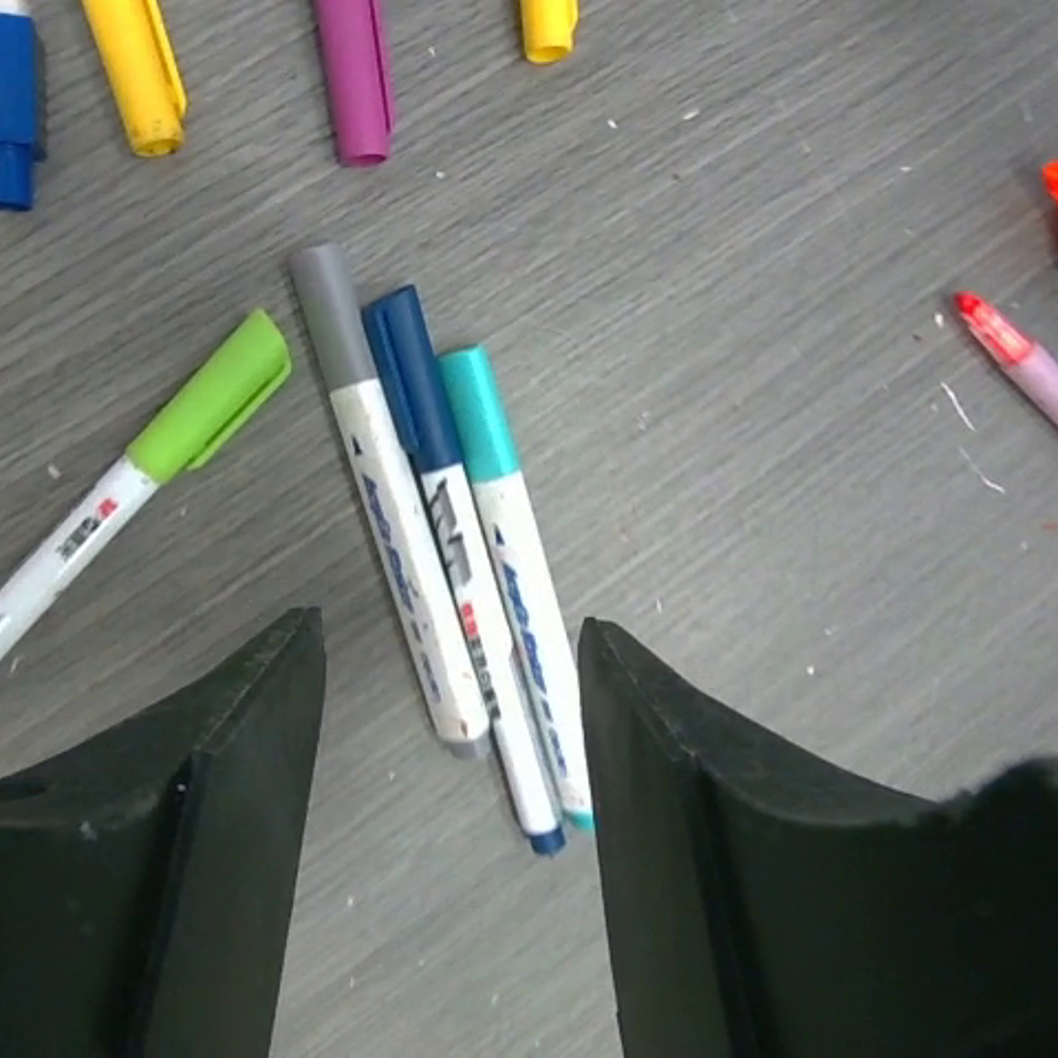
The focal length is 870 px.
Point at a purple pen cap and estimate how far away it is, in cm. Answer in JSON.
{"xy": [360, 115], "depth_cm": 18.4}
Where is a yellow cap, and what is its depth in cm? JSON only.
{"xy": [541, 42], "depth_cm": 19.5}
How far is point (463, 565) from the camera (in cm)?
20.0
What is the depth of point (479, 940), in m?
0.221
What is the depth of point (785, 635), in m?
0.235
